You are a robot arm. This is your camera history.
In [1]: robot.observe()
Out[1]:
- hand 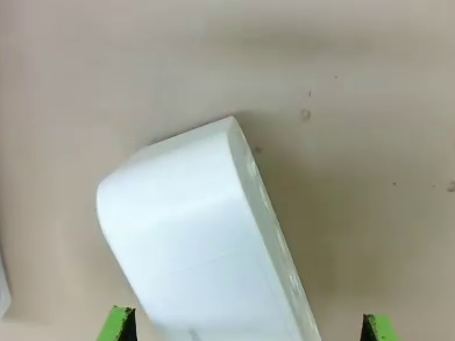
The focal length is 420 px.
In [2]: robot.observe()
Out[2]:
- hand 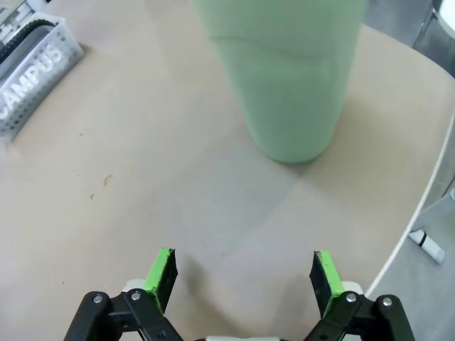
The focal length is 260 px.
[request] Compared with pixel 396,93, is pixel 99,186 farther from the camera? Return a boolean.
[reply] true
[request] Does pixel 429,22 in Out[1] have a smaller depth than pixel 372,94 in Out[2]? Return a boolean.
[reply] true
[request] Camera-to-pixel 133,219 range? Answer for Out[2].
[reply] 200mm
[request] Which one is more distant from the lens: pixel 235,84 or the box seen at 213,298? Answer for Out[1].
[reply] pixel 235,84
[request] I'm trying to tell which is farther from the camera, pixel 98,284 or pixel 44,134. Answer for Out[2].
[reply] pixel 44,134
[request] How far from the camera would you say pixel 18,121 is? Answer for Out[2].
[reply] 343mm
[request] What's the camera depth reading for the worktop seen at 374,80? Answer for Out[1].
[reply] 160mm
